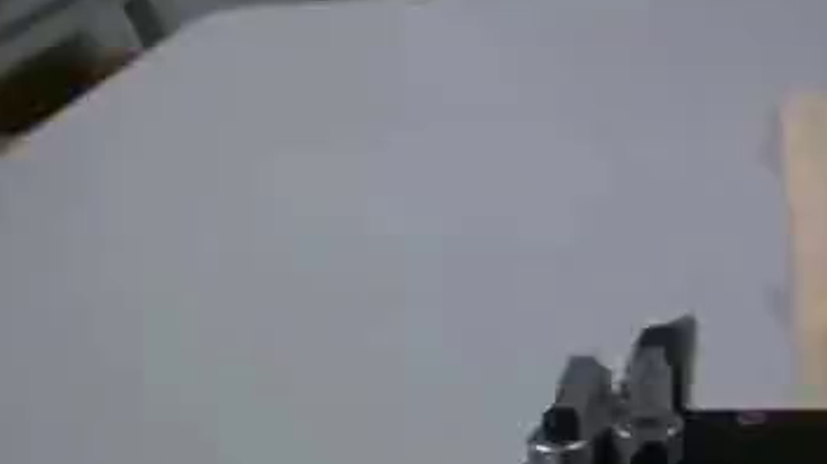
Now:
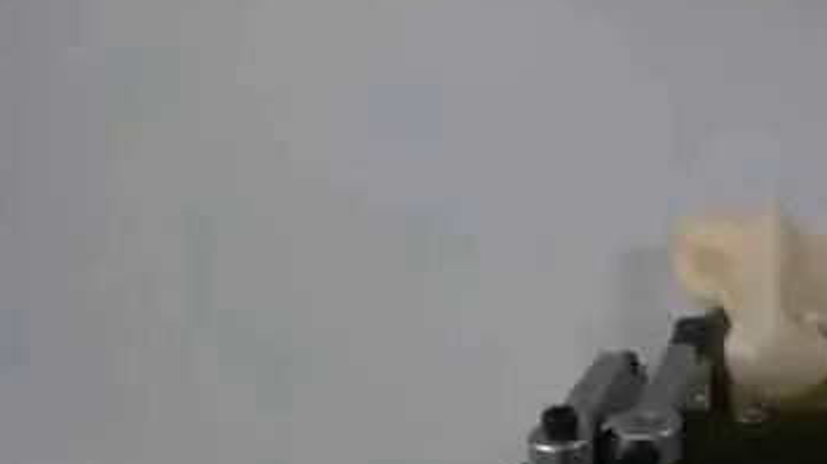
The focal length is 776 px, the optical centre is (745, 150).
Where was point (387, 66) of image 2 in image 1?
[487, 205]
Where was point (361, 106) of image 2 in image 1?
[482, 247]
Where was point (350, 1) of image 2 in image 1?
[430, 152]
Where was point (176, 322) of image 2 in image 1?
[426, 462]
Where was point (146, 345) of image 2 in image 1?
out of view
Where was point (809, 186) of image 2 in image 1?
out of view
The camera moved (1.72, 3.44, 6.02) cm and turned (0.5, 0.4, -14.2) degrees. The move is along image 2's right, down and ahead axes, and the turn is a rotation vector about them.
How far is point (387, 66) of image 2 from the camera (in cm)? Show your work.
Match in image 1: (487, 205)
Lens distortion: small
Without the rotation = (487, 205) rotated by (-0.5, -0.4, 14.2) degrees = (474, 146)
Parallax in x = 474 − 387 = 87 px
Pixels from centre = 474 − 745 = -271 px
Depth = (focal length × move right − pixels from centre × move ahead) / parallax = (776 × 1.72 − (-271) × 6.02) / 87 = (1334.72 − (-1631.42)) / 87 = 2966.14 / 87 = 34.1 cm
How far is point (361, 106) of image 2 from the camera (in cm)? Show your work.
Match in image 1: (482, 247)
Lens distortion: small
Without the rotation = (482, 247) rotated by (-0.5, -0.4, 14.2) degrees = (459, 186)
Parallax in x = 459 − 361 = 98 px
Pixels from centre = 459 − 745 = -286 px
Depth = (focal length × move right − pixels from centre × move ahead) / parallax = (776 × 1.72 − (-286) × 6.02) / 98 = (1334.72 − (-1721.72)) / 98 = 3056.44 / 98 = 31.2 cm
